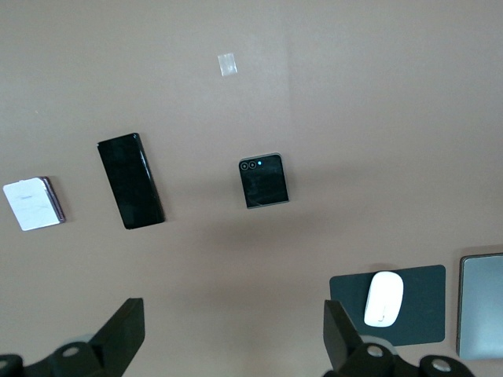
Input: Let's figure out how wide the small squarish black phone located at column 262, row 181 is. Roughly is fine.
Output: around 7 centimeters
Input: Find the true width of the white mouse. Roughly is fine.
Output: around 6 centimeters
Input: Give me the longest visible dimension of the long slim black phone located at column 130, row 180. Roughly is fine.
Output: around 16 centimeters
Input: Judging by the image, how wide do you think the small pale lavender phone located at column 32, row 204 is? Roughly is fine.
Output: around 8 centimeters
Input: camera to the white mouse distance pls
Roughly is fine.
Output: around 53 centimeters
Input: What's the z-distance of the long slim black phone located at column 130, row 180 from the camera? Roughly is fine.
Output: around 51 centimeters
